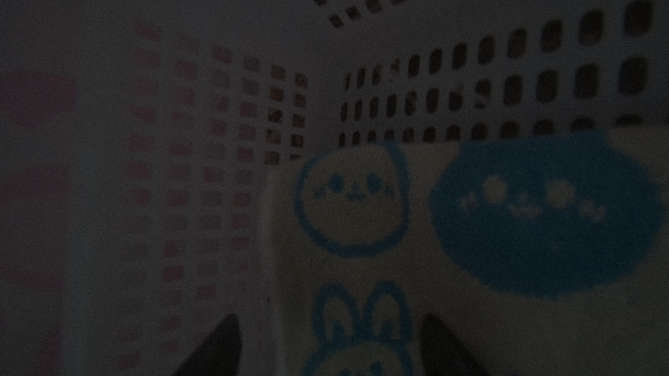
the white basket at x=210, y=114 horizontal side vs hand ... left
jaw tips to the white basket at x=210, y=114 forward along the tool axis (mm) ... 60
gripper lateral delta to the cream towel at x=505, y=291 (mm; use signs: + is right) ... 54
